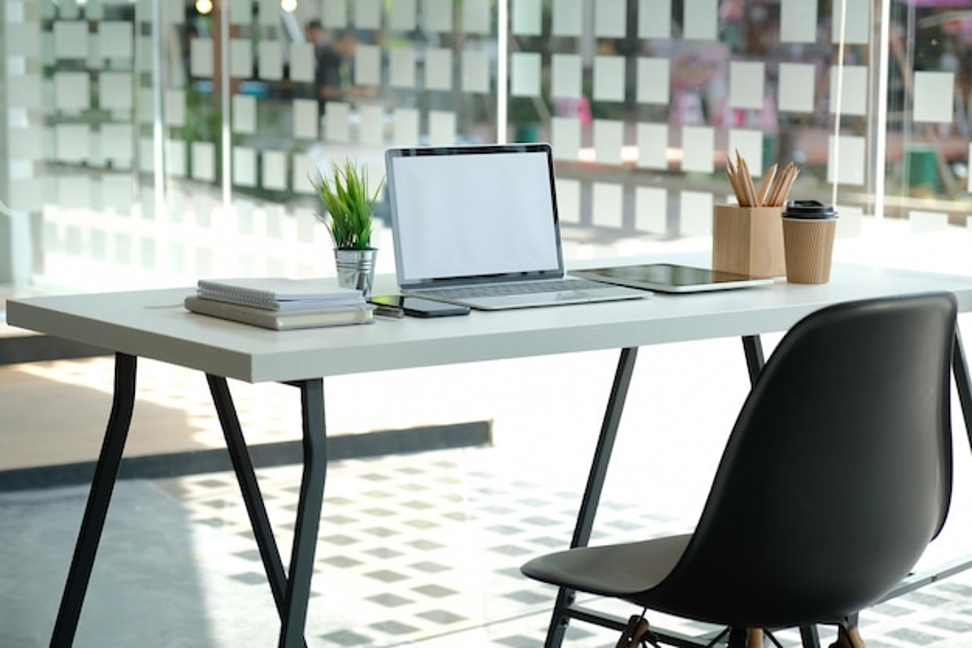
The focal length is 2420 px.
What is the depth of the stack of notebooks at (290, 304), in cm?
329.9
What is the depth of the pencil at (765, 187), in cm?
427.2
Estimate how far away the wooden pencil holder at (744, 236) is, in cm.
421.3
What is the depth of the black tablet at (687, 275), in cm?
405.4
